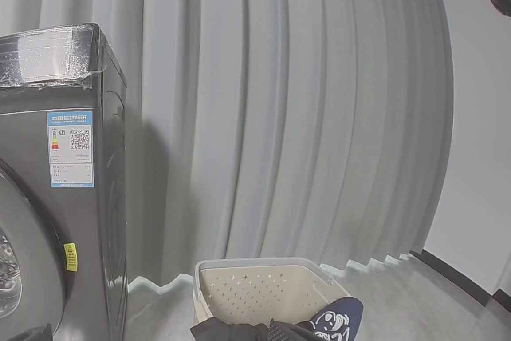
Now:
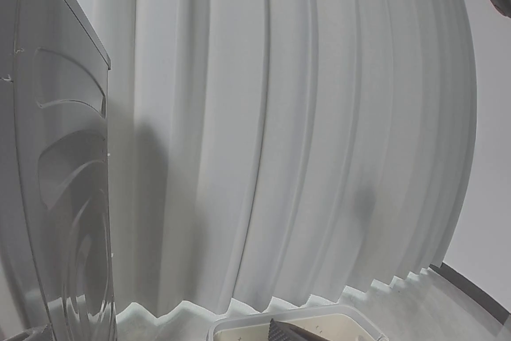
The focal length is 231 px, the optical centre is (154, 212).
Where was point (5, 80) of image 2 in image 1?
[102, 109]
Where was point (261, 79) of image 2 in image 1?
[238, 92]
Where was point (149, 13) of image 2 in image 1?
[153, 41]
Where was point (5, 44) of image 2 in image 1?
[101, 94]
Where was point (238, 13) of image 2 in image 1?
[222, 40]
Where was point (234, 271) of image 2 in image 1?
[221, 243]
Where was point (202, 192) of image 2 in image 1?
[194, 180]
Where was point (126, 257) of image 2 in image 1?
[135, 231]
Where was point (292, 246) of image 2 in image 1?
[271, 226]
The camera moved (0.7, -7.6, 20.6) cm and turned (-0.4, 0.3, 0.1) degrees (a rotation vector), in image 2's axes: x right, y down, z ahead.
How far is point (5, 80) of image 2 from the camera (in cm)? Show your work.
In image 1: (102, 109)
Lens distortion: too large to triangulate
Depth ≈ 10.6 cm
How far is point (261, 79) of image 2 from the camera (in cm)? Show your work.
In image 1: (238, 92)
Lens distortion: too large to triangulate
Depth ≈ 54.4 cm
